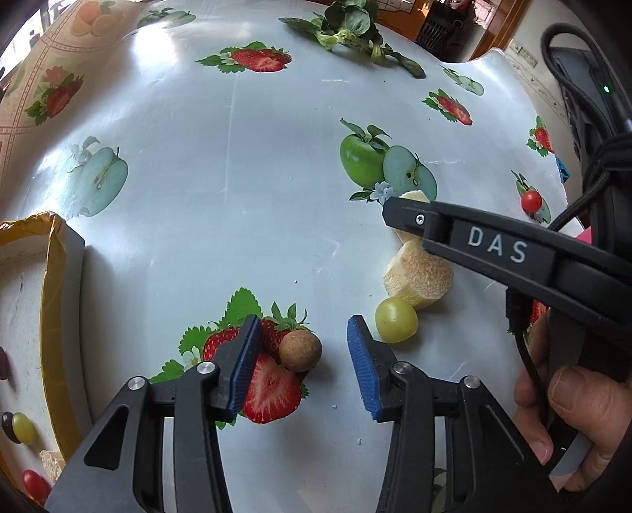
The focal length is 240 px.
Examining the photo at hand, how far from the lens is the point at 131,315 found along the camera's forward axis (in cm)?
11.5

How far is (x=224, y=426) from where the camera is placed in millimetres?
102

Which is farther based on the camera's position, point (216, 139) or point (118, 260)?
point (216, 139)

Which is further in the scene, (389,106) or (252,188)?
(389,106)

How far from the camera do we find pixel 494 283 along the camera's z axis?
157mm

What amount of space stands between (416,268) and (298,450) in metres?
0.119

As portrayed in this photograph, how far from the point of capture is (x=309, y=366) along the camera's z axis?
110 mm

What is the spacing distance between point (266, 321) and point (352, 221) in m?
0.084

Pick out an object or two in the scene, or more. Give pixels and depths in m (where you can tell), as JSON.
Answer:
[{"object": "tray", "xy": [51, 300]}, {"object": "green grape", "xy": [396, 320], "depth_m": 0.120}, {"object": "pale cut chunk", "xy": [419, 276], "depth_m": 0.123}, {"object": "tablecloth", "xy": [237, 158], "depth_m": 0.154}, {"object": "small round brown fruit", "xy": [300, 351], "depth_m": 0.108}]

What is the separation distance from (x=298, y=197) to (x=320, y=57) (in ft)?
0.632

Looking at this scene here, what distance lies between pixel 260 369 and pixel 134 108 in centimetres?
23.2

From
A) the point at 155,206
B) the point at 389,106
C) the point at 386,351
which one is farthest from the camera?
the point at 389,106

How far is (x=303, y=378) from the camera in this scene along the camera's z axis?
12.0 cm

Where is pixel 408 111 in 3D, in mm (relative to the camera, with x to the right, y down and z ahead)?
(111, -157, 208)

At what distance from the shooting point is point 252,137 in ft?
0.523

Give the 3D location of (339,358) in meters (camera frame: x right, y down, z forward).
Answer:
(0.020, 0.055, 0.126)

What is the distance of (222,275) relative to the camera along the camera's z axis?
0.133 m

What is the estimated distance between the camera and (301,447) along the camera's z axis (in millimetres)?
103
